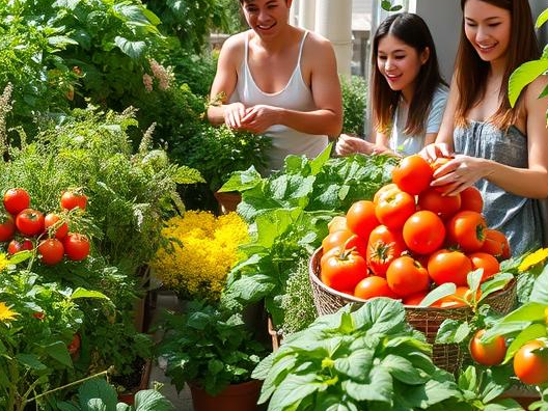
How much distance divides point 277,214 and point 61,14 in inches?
70.7

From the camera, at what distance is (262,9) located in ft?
14.6

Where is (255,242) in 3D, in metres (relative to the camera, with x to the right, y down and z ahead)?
(-0.05, 0.11, 3.19)

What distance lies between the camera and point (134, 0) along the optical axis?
189 inches

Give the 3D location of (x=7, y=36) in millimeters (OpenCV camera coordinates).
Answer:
(-1016, -643, 4091)

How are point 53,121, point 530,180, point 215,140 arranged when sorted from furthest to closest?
point 215,140, point 53,121, point 530,180

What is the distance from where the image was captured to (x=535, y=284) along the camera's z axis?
185cm

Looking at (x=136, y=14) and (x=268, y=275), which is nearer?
(x=268, y=275)

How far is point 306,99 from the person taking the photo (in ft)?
15.2

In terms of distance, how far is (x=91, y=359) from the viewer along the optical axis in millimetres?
2984

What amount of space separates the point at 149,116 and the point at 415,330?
9.73ft

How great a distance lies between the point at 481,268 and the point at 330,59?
8.13ft

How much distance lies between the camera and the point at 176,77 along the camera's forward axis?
18.1 ft

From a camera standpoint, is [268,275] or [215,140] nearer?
[268,275]

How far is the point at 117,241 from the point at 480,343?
1685 millimetres

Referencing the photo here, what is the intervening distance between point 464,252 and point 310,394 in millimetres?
622

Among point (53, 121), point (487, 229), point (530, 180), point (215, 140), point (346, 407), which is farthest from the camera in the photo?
point (215, 140)

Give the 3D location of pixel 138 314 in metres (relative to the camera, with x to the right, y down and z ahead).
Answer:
(-0.46, 0.37, 3.70)

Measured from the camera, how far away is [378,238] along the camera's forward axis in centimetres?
239

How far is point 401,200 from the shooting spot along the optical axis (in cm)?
239

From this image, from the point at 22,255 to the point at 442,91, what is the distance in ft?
6.73

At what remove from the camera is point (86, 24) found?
4.47 meters

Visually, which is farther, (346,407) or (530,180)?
(530,180)
